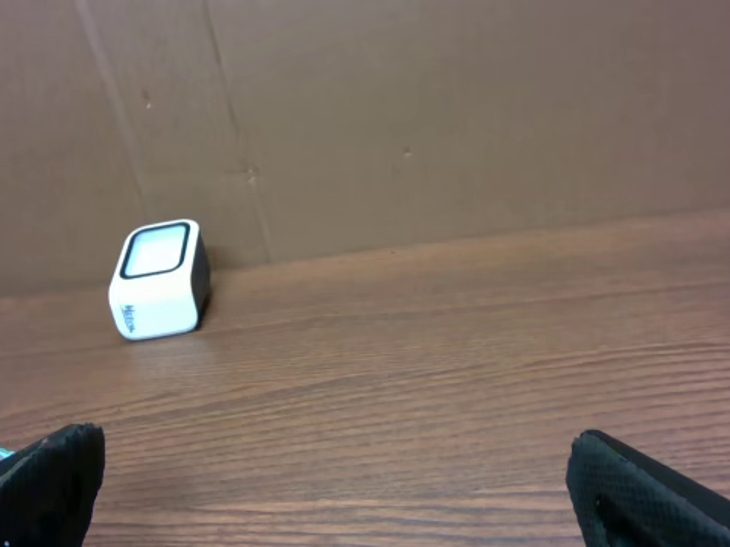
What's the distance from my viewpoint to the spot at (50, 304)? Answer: 0.640 m.
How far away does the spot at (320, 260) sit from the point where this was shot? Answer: 0.633 m.
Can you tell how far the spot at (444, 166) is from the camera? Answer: 0.583 m.
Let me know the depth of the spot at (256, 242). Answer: 0.638 m.
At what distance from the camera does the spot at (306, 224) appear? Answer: 0.624 m.
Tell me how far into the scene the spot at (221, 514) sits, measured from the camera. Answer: 0.304 m.
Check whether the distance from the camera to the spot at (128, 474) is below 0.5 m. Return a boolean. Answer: True
